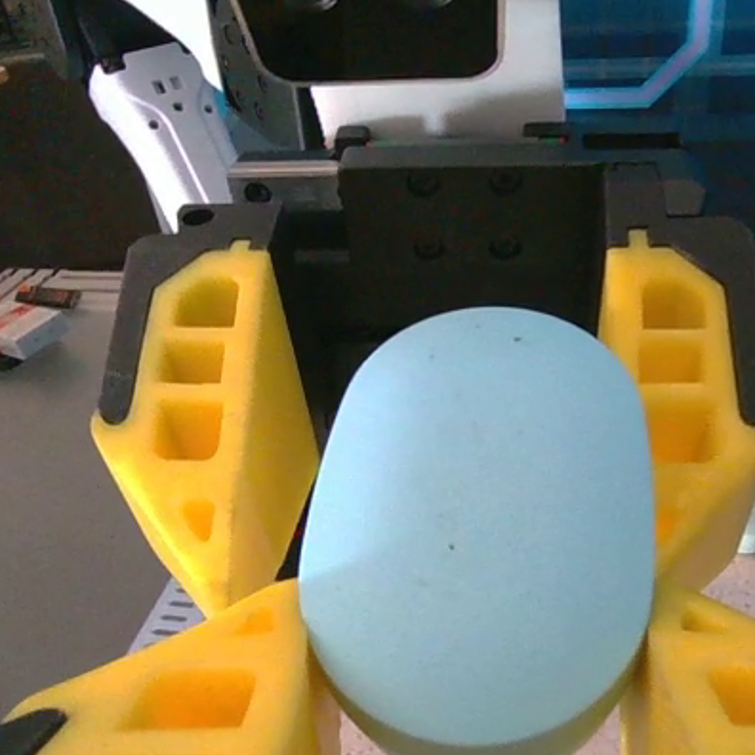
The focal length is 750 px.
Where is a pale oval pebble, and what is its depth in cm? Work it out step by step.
Location: (479, 555)
Edge pixels: (304, 545), (652, 545)
Size in the image = 652 − 304 = 348 px
Physical size ≈ 3.8 cm
Distance from the camera = focal length × physical size ÷ size in the image = 750 × 3.8 ÷ 348 = 8.2 cm
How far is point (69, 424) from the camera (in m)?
0.670
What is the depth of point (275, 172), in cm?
15.5
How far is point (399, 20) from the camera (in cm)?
11.6
